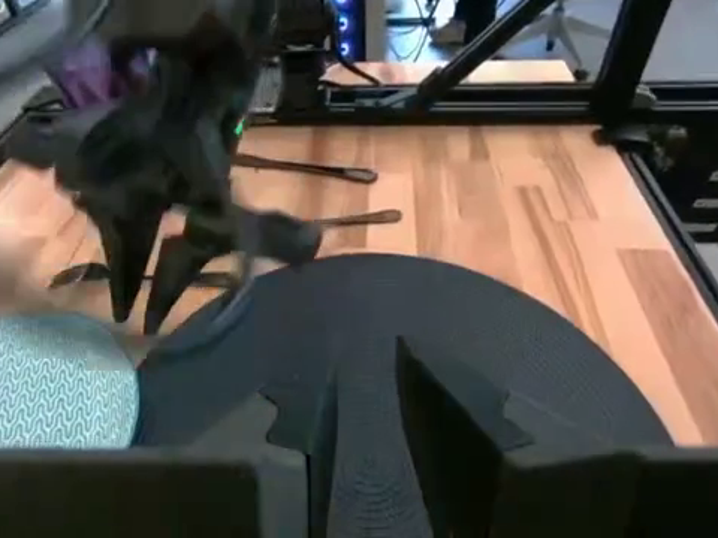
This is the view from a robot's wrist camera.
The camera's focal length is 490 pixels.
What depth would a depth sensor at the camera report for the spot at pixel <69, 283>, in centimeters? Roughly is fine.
43
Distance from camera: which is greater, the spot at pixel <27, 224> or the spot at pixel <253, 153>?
spot at pixel <253, 153>
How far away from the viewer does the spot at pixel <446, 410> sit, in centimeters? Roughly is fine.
7
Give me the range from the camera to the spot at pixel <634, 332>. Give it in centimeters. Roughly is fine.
38
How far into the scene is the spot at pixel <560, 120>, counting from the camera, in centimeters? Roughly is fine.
60
